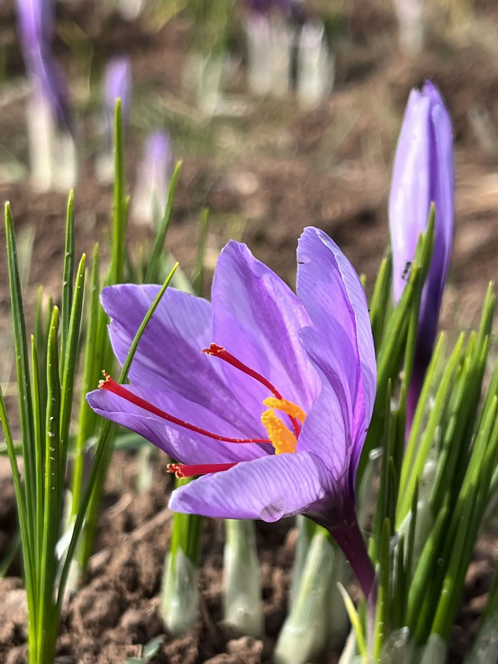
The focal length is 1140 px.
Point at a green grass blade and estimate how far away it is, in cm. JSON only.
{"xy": [21, 378], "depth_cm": 18.9}
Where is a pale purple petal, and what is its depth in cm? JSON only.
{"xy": [442, 216], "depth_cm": 21.0}
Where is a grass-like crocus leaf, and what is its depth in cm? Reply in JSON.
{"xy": [102, 447], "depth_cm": 19.0}
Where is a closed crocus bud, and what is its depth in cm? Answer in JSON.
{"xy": [413, 214], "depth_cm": 21.1}
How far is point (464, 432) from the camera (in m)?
0.20
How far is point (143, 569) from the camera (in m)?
0.26
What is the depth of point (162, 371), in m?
0.19
